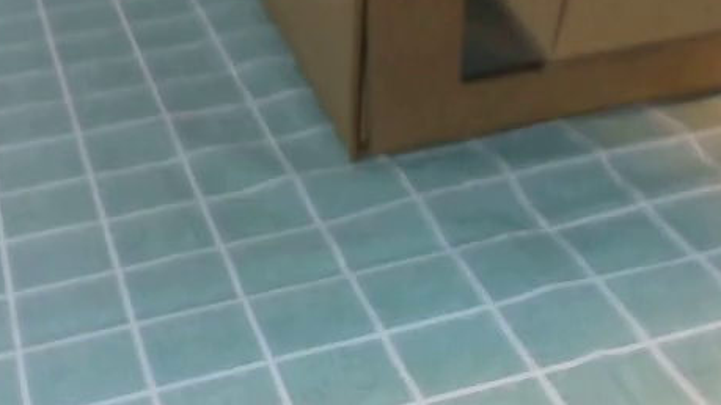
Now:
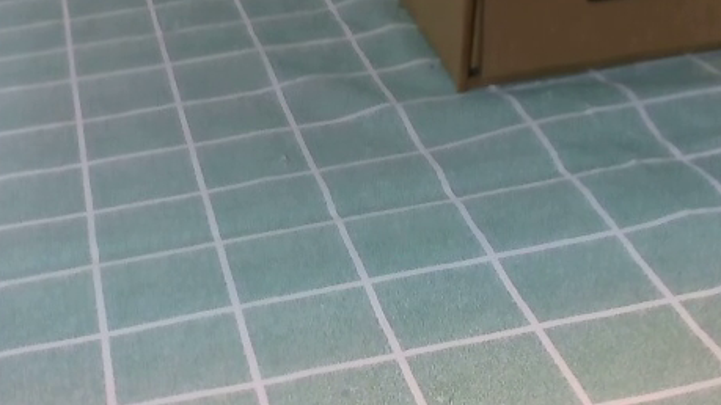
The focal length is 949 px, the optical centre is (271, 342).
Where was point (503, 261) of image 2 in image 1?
[392, 337]
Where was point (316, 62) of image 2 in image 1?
[220, 129]
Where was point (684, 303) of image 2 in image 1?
[548, 375]
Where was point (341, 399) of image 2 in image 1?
out of view
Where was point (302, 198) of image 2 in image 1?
[210, 275]
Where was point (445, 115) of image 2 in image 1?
[340, 186]
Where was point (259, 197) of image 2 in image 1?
[171, 274]
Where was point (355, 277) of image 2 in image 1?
[260, 356]
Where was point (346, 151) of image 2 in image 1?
[250, 225]
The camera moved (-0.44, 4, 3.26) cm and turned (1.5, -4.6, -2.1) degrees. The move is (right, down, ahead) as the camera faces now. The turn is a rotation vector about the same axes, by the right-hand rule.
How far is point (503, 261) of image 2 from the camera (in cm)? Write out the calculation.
Match in image 1: (392, 337)
Lens distortion: small
Corrected for the turn = (392, 337) rotated by (-1.5, 4.6, 2.1) degrees = (470, 368)
Disparity in y = 368 − 261 = 107 px
Pixels from centre = 368 − 342 = 26 px
Depth = (focal length × move down − pixels from centre × move ahead) / disparity = (949 × 4 − 26 × 3.26) / 107 = (3796 − 84.76) / 107 = 3711.24 / 107 = 34.7 cm
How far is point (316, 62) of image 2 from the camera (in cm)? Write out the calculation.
Match in image 1: (220, 129)
Lens distortion: small
Corrected for the turn = (220, 129) rotated by (-1.5, 4.6, 2.1) degrees = (304, 155)
Disparity in y = 155 − 62 = 93 px
Pixels from centre = 155 − 342 = -187 px
Depth = (focal length × move down − pixels from centre × move ahead) / disparity = (949 × 4 − (-187) × 3.26) / 93 = (3796 − (-609.62)) / 93 = 4405.62 / 93 = 47.4 cm
